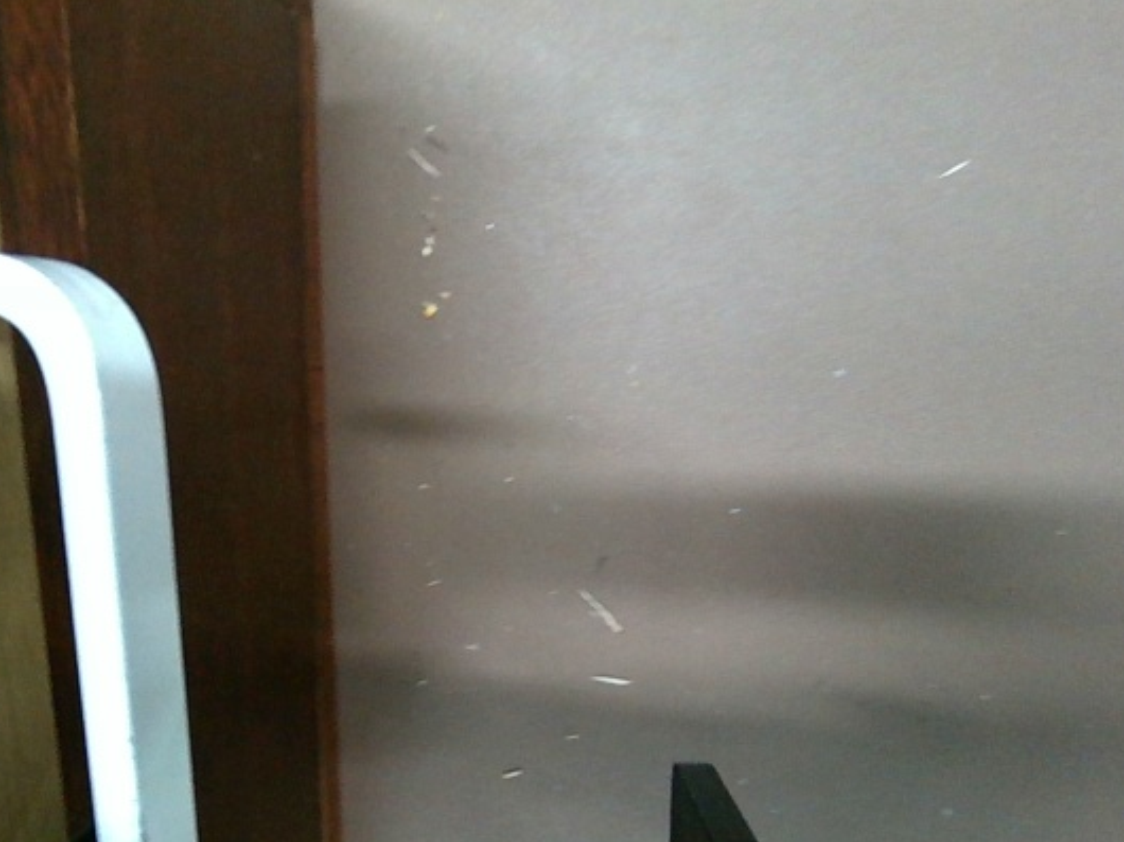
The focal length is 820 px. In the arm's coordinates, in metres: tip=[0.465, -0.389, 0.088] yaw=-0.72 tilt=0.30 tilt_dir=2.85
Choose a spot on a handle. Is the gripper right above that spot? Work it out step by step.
Handle: at (126, 548)
Going straight down, the gripper lands at: (534, 618)
Offset right in the image: about -0.028 m
Offset up in the image: about 0.062 m
Image right, in the arm's axes = (cos(yaw), sin(yaw)) = (cos(-0.72), sin(-0.72)) = (0.752, -0.659)
Image up, in the arm's axes = (-sin(yaw), cos(yaw)) = (0.659, 0.752)
Move = offset right * image right + offset up * image up = -0.028 * (0.752, -0.659) + 0.062 * (0.659, 0.752) = (0.020, 0.065) m
Target = tip + move = (0.465, -0.389) + (0.020, 0.065) = (0.485, -0.324) m
Distance to move = sqrt(0.020^2 + 0.065^2) = 0.068 m
Lined up (within 0.02 m)? 0.068 >= 0.02, so no
